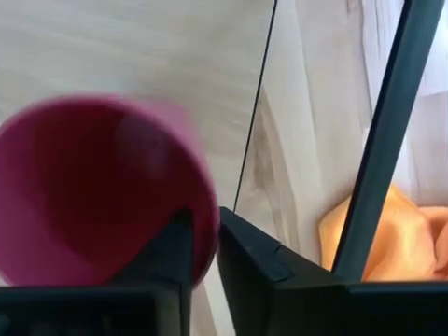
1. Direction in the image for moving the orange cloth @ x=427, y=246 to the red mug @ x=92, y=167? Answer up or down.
up
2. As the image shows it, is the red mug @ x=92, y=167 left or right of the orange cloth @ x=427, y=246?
left
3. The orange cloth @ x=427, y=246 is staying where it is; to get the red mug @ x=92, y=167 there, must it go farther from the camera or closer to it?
farther
